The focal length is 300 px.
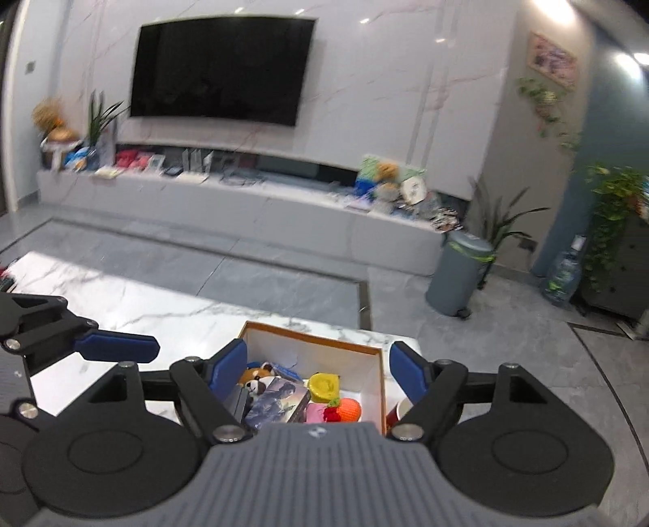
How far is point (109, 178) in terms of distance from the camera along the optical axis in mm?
1578

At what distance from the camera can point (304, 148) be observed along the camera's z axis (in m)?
1.683

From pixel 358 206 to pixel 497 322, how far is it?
102.6cm

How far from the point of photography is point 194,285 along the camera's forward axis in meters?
1.282

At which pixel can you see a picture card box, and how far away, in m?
(276, 401), 0.365 m

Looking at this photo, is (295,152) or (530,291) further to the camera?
(530,291)

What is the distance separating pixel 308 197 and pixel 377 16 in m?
1.187

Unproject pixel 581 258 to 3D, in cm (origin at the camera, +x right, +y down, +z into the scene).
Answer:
(200.8, -11.0, 168.9)

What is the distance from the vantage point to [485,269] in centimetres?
168.3

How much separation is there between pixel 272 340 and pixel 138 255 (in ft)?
4.277

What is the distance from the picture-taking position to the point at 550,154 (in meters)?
1.496

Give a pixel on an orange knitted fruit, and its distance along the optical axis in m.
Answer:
(349, 408), 0.358 m

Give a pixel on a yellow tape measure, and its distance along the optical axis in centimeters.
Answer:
[323, 387], 42.8 centimeters

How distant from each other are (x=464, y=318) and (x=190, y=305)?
1.344 meters

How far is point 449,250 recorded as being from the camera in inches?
53.34

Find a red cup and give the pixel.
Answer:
(399,411)

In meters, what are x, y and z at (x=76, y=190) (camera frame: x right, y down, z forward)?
(-1.781, -0.604, 1.618)

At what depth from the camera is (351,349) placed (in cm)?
44.3

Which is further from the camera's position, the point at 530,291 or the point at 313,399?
the point at 530,291

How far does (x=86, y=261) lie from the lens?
48.88 inches

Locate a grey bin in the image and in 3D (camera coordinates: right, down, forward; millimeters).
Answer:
(458, 275), at (653, 13, 1344)

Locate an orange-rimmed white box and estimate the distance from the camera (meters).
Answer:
(377, 364), 0.430 meters

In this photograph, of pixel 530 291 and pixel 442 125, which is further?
pixel 530 291
